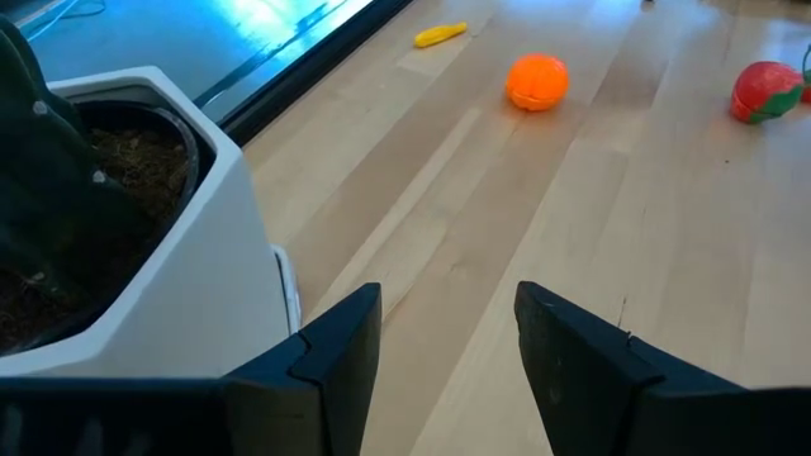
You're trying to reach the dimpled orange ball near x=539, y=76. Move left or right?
Right.

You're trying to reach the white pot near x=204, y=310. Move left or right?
Left.

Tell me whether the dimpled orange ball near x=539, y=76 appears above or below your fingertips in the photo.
Above.

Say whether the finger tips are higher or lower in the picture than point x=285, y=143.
Lower.

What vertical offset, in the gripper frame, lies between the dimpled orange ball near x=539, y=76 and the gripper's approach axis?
Up by 6.1 centimetres.

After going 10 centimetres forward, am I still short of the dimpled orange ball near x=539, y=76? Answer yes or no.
Yes.

